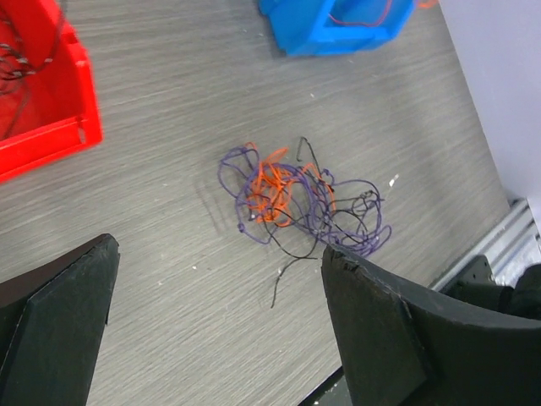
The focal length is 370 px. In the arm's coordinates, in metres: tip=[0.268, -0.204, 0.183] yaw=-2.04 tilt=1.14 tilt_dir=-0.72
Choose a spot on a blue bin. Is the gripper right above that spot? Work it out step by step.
Blue bin: pixel (319, 27)
Going straight down, the gripper lands at: (119, 264)
Error right in the image ≈ 0.163 m
Error up in the image ≈ 0.231 m
Image right, in the arm's axes = (cos(yaw), sin(yaw)) = (cos(-2.04), sin(-2.04)) = (-0.452, -0.892)
Image up, in the arm's axes = (-sin(yaw), cos(yaw)) = (0.892, -0.452)
Move = error right * image right + error up * image up = 0.163 * (-0.452, -0.892) + 0.231 * (0.892, -0.452) = (0.132, -0.250) m
New position = tip + move = (0.268, -0.204) + (0.132, -0.250) = (0.400, -0.454) m
Distance to move = sqrt(0.132^2 + (-0.250)^2) = 0.283 m
Lined up (within 0.02 m)? 0.283 >= 0.02, so no
